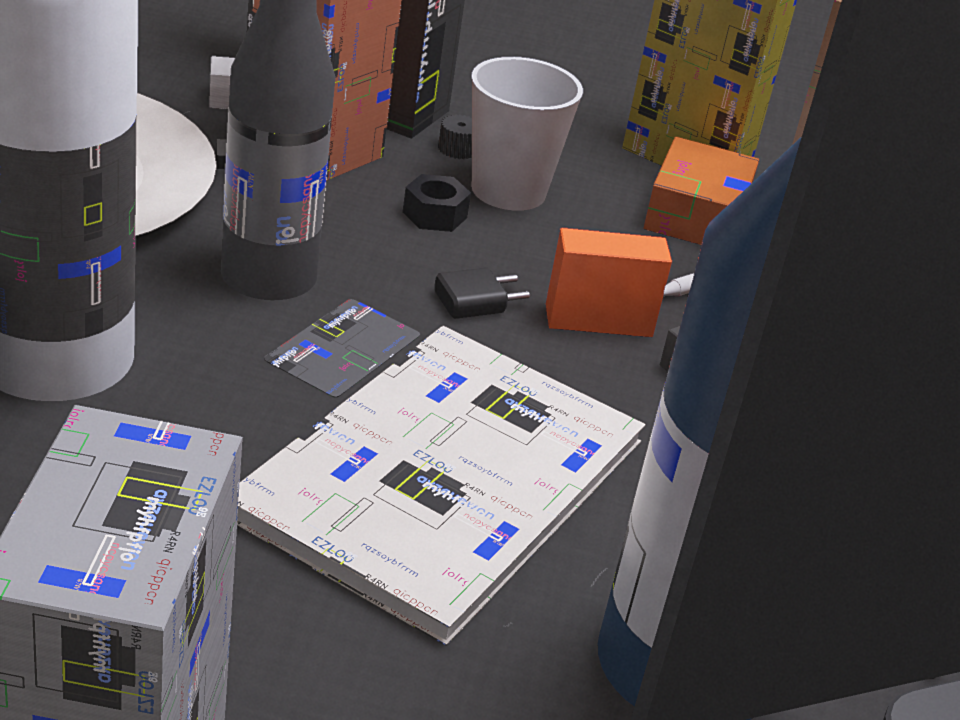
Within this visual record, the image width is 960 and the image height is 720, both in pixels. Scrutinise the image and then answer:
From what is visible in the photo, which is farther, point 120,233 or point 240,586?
point 120,233

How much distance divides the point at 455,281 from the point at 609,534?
0.219 metres

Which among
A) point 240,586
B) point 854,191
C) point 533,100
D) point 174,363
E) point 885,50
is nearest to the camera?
point 885,50

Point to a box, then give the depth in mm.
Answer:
[607, 282], 951 mm

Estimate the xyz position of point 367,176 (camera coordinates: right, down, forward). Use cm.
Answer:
(-7.9, -12.8, 109.0)

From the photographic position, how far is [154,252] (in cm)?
97.7

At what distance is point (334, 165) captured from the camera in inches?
42.31

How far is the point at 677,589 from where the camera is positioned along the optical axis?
49.1 cm

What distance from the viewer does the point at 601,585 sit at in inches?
31.17

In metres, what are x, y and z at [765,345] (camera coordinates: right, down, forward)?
(0.079, -0.004, 0.432)

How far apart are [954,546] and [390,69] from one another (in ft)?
2.113

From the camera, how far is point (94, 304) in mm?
823

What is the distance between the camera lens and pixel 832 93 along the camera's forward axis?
38.7 cm

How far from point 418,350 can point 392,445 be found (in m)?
0.090

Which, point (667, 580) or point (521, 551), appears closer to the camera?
point (667, 580)

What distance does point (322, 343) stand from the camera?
0.923m

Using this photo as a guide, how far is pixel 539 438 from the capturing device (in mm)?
860

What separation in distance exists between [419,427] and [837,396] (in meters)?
0.420
